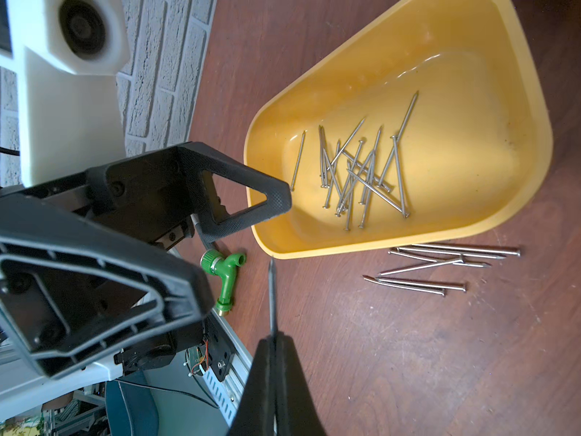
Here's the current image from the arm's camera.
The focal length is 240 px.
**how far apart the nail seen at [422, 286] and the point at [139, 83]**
63 centimeters

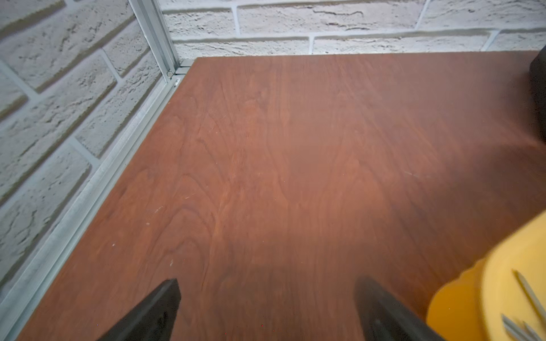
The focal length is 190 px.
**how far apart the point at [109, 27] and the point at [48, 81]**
12 centimeters

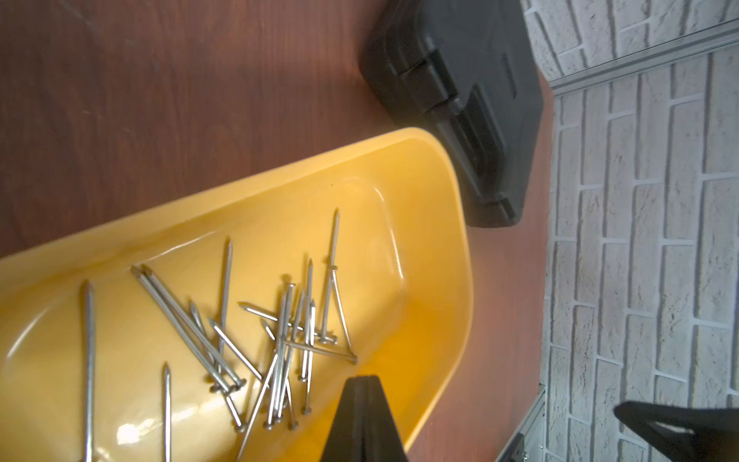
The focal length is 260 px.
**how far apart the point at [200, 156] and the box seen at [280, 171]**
7 centimeters

